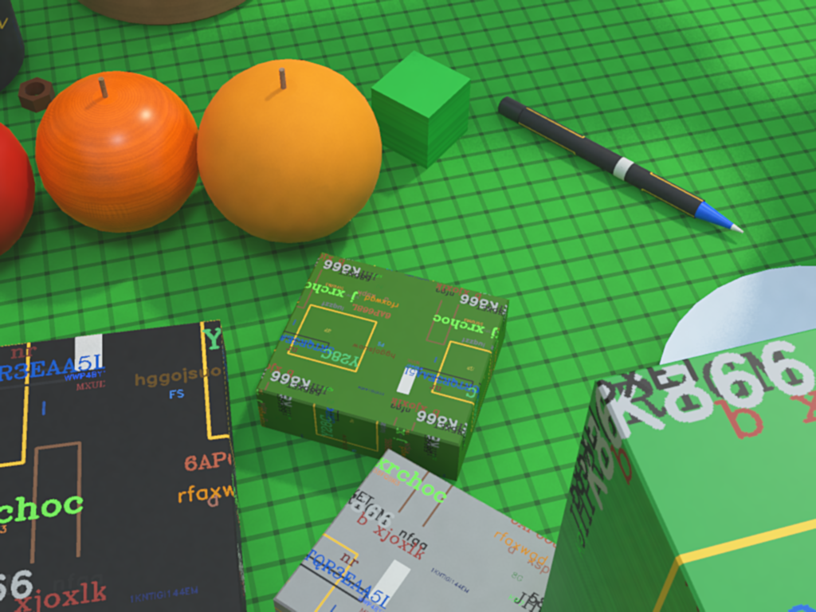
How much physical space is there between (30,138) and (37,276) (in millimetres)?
93

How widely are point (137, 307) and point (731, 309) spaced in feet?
0.87

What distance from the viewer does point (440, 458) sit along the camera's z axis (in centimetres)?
47.2

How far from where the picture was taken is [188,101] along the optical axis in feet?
2.04

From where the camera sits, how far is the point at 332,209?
0.52 m

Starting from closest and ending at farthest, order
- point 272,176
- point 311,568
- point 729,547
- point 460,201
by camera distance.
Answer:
point 729,547 → point 311,568 → point 272,176 → point 460,201

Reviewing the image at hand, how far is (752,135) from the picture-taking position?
608 millimetres

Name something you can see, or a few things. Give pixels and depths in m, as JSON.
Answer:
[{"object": "cube", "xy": [421, 108], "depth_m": 0.568}, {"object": "box", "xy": [384, 364], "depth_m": 0.483}]

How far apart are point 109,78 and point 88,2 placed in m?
0.15

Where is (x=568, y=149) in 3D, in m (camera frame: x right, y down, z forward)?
(0.081, -0.079, 0.595)

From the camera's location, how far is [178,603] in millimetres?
424

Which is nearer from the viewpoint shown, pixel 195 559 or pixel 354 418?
pixel 195 559

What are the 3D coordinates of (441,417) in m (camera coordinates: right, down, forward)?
(0.013, 0.044, 0.468)

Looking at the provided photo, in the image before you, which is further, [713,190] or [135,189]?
[713,190]

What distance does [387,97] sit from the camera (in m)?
0.57

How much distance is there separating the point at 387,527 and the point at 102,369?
0.456 feet

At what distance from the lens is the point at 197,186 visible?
0.58m

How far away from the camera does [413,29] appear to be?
658mm
